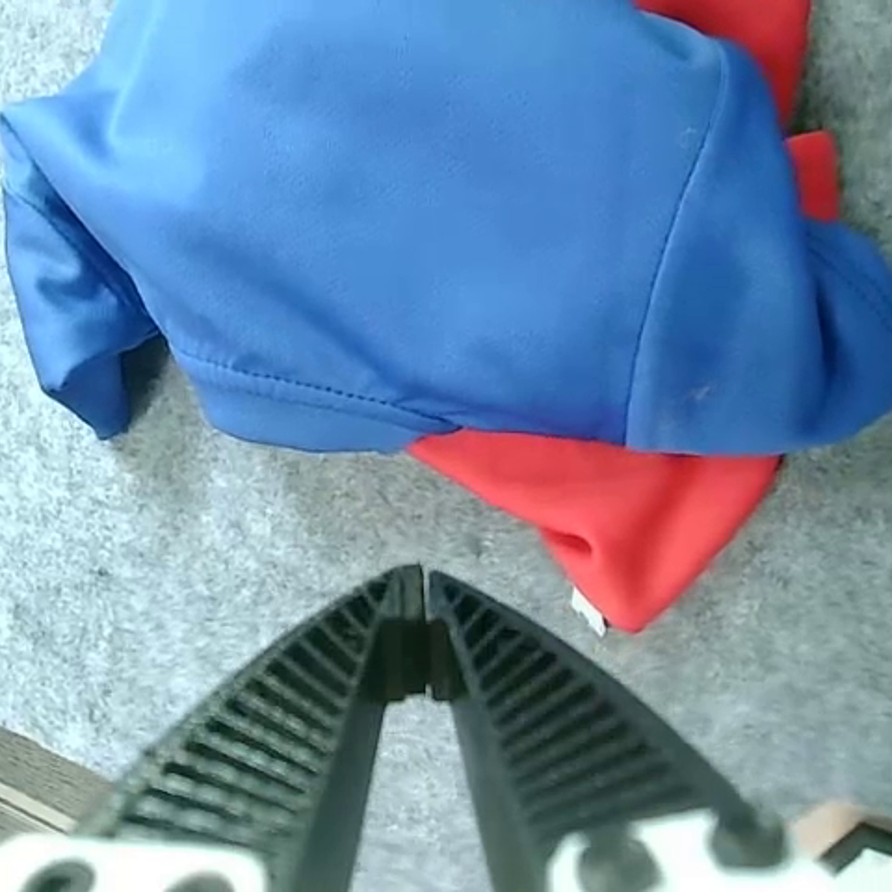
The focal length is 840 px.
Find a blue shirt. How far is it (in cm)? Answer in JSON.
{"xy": [437, 223], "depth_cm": 20.5}
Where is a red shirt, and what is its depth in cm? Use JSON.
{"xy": [668, 523], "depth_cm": 24.2}
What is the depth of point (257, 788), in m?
0.086
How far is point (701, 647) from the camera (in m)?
0.260
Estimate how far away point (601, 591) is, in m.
0.247
